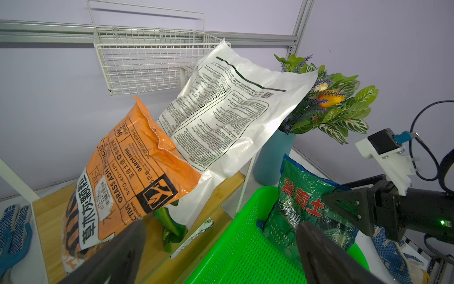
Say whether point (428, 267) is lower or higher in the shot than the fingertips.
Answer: Lower.
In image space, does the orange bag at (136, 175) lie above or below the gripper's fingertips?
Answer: Above.
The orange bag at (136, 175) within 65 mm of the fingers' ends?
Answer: No.
